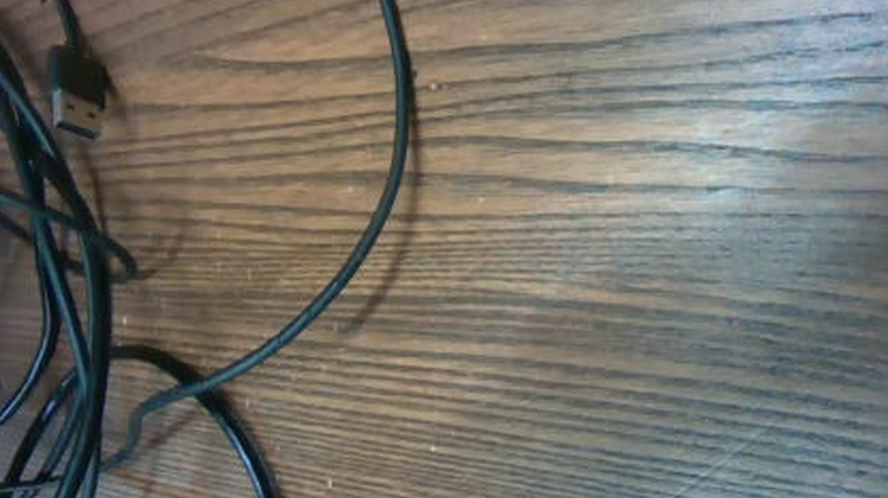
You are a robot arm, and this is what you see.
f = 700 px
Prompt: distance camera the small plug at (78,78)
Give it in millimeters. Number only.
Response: 215

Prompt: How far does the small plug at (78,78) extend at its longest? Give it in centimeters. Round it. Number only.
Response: 3

